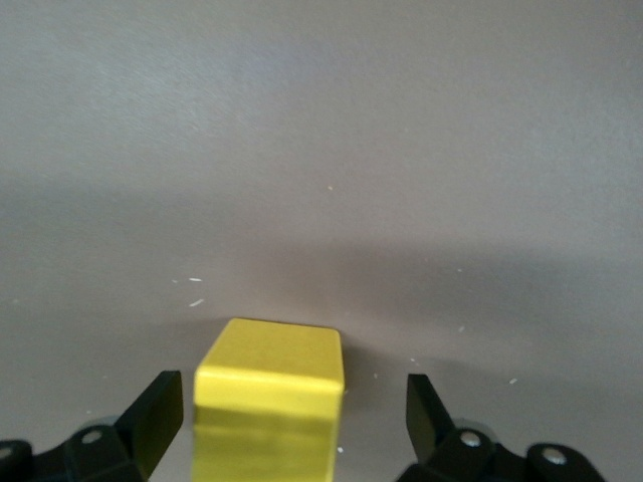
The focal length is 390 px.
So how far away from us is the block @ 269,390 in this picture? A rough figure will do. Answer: 13 cm.
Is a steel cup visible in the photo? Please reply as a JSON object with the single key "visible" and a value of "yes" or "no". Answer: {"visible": "no"}
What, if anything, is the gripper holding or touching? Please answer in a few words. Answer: Nothing, as far as is visible
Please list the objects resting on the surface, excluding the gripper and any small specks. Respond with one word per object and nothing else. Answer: Block
